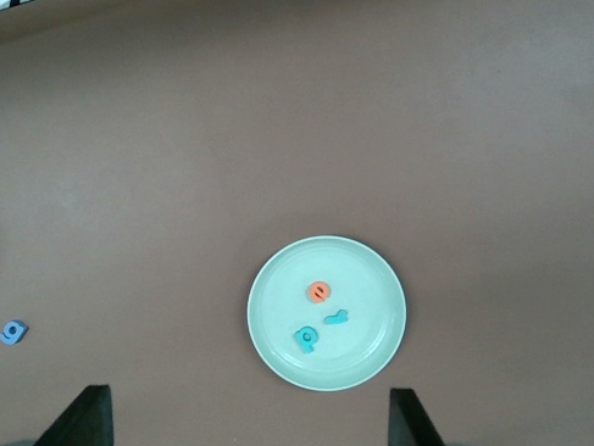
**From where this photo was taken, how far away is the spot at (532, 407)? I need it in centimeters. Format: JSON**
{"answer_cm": 61.7}

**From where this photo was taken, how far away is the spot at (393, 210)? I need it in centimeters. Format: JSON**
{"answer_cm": 60.6}

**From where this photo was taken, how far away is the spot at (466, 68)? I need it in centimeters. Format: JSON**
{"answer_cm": 59.5}

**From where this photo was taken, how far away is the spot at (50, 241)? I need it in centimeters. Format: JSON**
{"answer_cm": 61.2}

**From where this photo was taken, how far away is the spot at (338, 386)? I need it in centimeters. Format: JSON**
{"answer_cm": 60.0}

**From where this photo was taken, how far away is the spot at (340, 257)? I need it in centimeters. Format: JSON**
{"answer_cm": 60.2}

